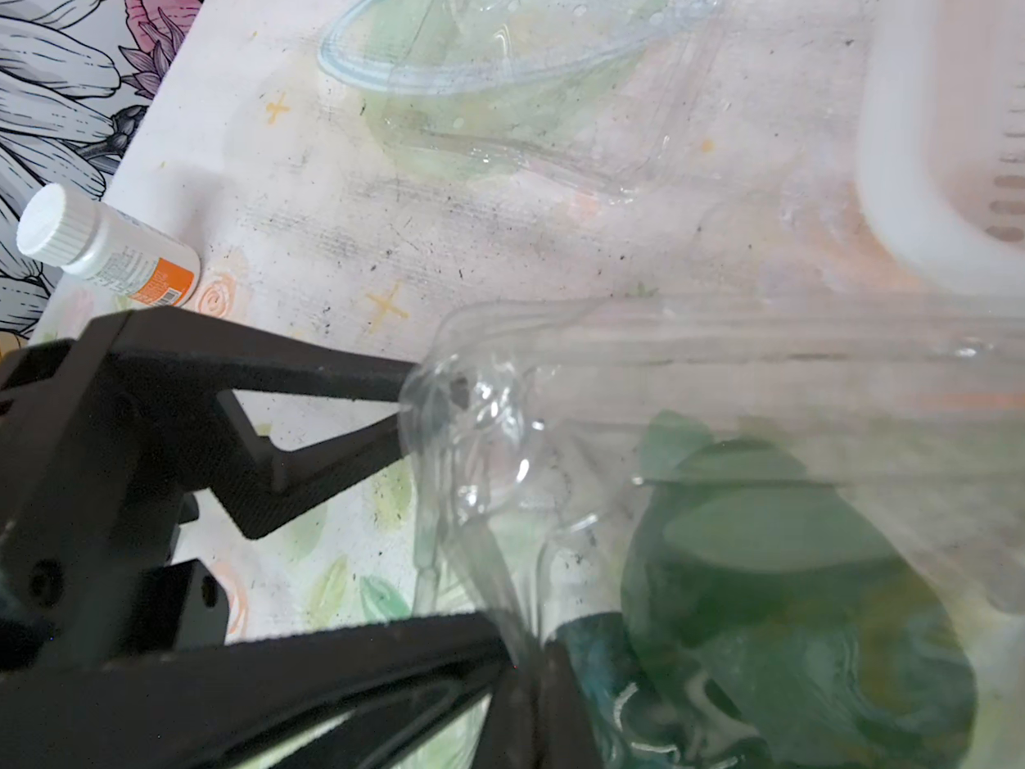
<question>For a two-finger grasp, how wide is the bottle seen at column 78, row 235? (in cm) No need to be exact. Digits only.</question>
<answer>4</answer>
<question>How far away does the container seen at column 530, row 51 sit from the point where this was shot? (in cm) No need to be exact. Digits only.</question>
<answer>30</answer>
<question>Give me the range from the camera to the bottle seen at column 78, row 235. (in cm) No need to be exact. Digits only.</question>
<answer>29</answer>
